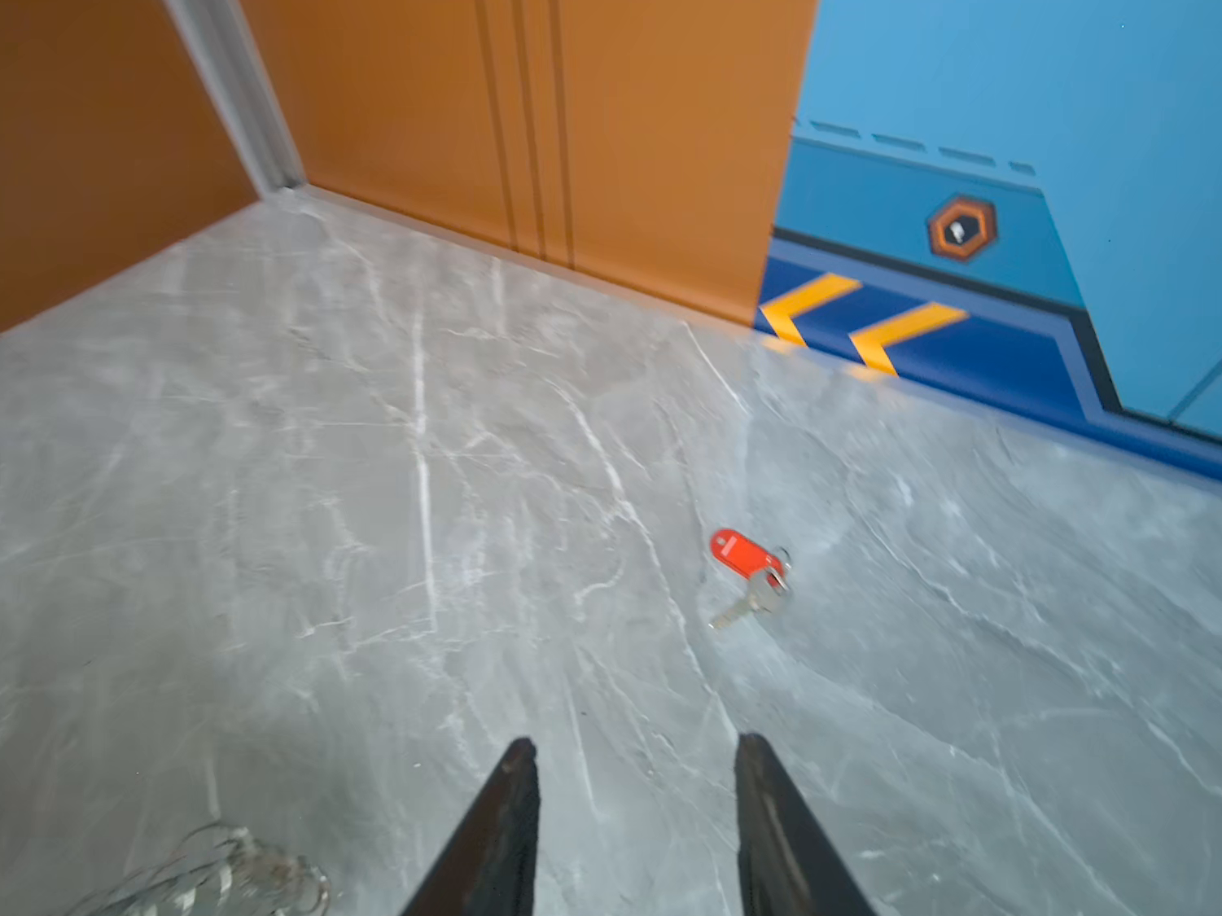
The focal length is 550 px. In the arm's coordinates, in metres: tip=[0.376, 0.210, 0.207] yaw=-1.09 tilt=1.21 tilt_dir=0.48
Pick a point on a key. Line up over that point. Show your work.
Key: pixel (767, 596)
Where the gripper would land: (626, 896)
Gap right in the image ~ 0.084 m
Gap up in the image ~ 0.133 m
Image right, in the arm's axes = (cos(yaw), sin(yaw)) = (cos(-1.09), sin(-1.09)) = (0.462, -0.887)
Image up, in the arm's axes = (-sin(yaw), cos(yaw)) = (0.887, 0.462)
Move = gap right * image right + gap up * image up = 0.084 * (0.462, -0.887) + 0.133 * (0.887, 0.462) = (0.157, -0.013) m
Goal = tip + move = (0.376, 0.210) + (0.157, -0.013) = (0.533, 0.197) m
Distance to move = sqrt(0.157**2 + (-0.013)**2) = 0.158 m
Lined up to begin with (within 0.02 m)? 0.158 >= 0.02, so no
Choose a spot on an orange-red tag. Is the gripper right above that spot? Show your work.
Orange-red tag: pixel (734, 549)
Where the gripper would land: (626, 896)
Gap right in the image ~ 0.069 m
Gap up in the image ~ 0.164 m
Image right, in the arm's axes = (cos(yaw), sin(yaw)) = (cos(-1.09), sin(-1.09)) = (0.462, -0.887)
Image up, in the arm's axes = (-sin(yaw), cos(yaw)) = (0.887, 0.462)
Move = gap right * image right + gap up * image up = 0.069 * (0.462, -0.887) + 0.164 * (0.887, 0.462) = (0.177, 0.015) m
Goal = tip + move = (0.376, 0.210) + (0.177, 0.015) = (0.553, 0.225) m
Distance to move = sqrt(0.177**2 + 0.015**2) = 0.178 m
Lined up (within 0.02 m)? 0.178 >= 0.02, so no
